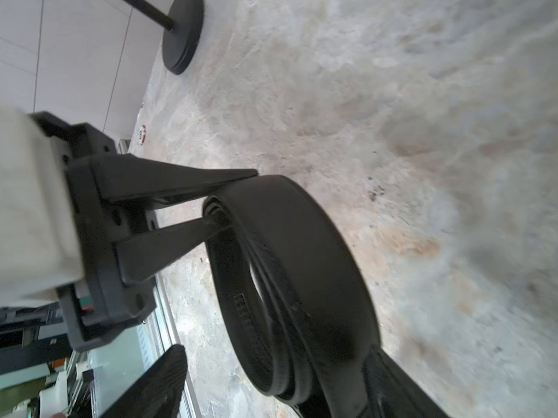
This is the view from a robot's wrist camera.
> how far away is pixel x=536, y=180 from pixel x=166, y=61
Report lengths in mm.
512
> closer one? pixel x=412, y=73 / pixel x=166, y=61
pixel x=412, y=73
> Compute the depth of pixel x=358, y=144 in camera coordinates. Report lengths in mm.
189
